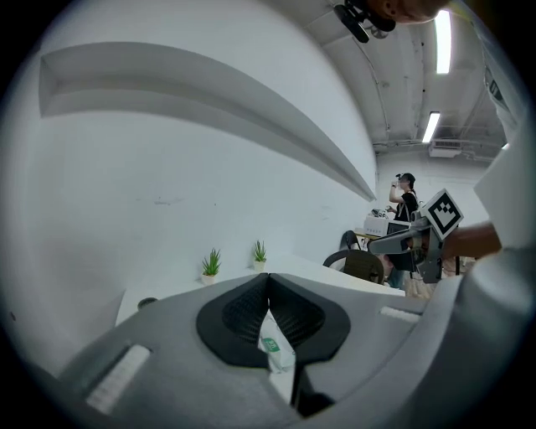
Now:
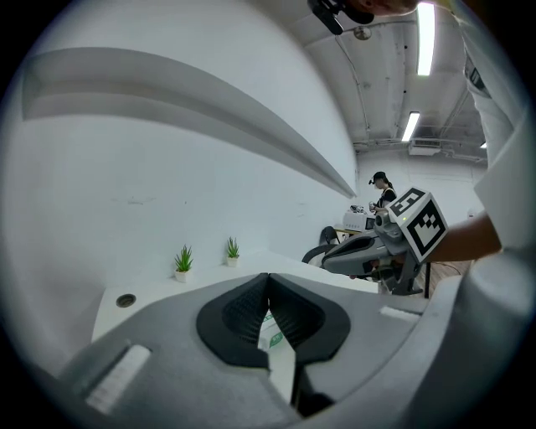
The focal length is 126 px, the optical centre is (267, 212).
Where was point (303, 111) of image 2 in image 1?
[328, 112]
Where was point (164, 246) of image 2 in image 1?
[191, 249]
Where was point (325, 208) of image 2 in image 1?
[346, 211]
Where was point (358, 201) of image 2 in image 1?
[378, 205]
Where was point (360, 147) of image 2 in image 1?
[380, 148]
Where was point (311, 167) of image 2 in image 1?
[334, 169]
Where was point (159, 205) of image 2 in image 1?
[187, 207]
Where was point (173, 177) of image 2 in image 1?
[202, 177]
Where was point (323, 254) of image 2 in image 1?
[344, 259]
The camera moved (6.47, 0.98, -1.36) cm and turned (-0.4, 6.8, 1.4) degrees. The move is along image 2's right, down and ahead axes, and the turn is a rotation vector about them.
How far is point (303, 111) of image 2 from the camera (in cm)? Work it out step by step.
In image 1: (328, 112)
Lens distortion: too large to triangulate
Depth ≈ 74.9 cm
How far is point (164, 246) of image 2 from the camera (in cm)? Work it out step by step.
In image 1: (191, 249)
Lens distortion: too large to triangulate
Depth ≈ 37.7 cm
